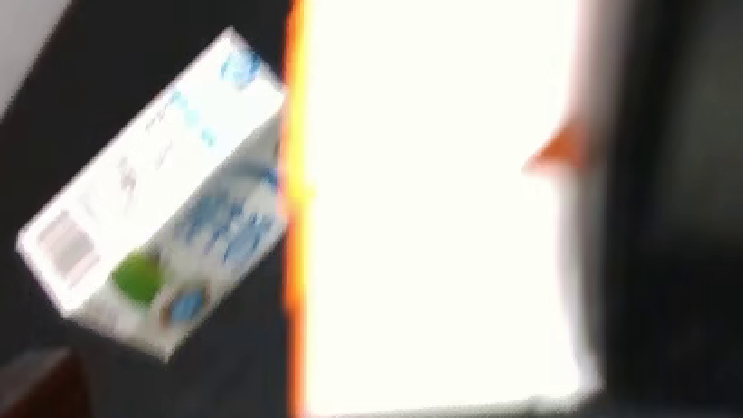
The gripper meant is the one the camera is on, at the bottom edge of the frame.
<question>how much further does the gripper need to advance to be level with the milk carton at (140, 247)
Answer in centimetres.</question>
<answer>23.7 cm in the pointing direction.</answer>
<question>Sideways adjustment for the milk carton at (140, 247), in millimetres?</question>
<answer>It's 128 mm left.</answer>
